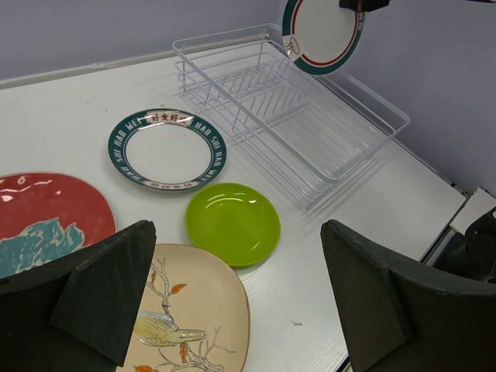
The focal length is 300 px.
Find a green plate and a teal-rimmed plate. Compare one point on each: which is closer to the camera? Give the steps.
Green plate: at (233, 222), depth ≈ 48.4 cm
Teal-rimmed plate: at (164, 149), depth ≈ 54.2 cm
Comparison: 48.4 < 54.2
Answer: green plate
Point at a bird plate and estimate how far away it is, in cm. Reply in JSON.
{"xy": [191, 325], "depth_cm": 37.4}
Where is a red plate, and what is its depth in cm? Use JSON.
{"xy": [54, 215], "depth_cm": 41.4}
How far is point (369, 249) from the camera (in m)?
0.100
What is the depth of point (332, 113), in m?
0.760
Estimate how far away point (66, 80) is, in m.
0.596
